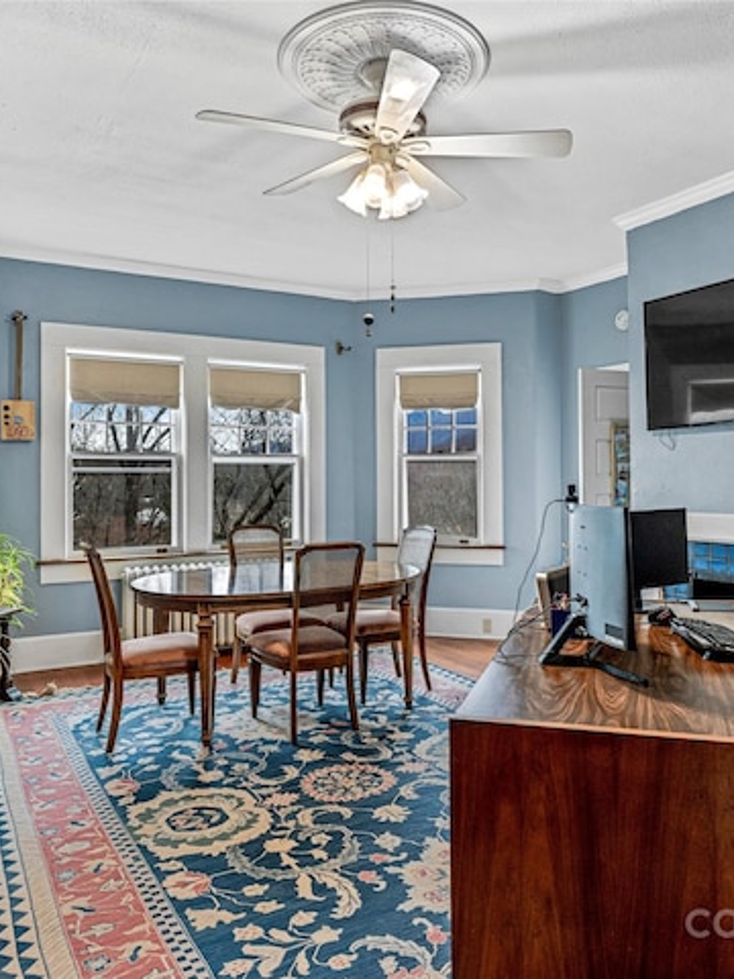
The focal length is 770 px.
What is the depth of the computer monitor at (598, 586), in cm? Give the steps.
Opposite edges: (597, 505), (605, 644)
Physical size ≈ 35.1 cm
Size in pixels = √((605 − 597)² + (644 − 505)²) = 139 px
Depth = focal length × physical size / size in pixels = 770 × 35.1 / 139 = 194.4 cm
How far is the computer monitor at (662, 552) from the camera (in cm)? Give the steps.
Opposite edges: (635, 510), (641, 609)
Physical size ≈ 36.0 cm
Size in pixels = √((641 − 635)² + (609 − 510)²) = 99 px
Depth = focal length × physical size / size in pixels = 770 × 36.0 / 99 = 280.0 cm
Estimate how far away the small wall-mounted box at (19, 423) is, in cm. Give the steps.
Opposite edges: (16, 398), (16, 442)
Physical size ≈ 26.9 cm
Size in pixels = 442 − 398 = 44 px
Depth = focal length × physical size / size in pixels = 770 × 26.9 / 44 = 470.8 cm
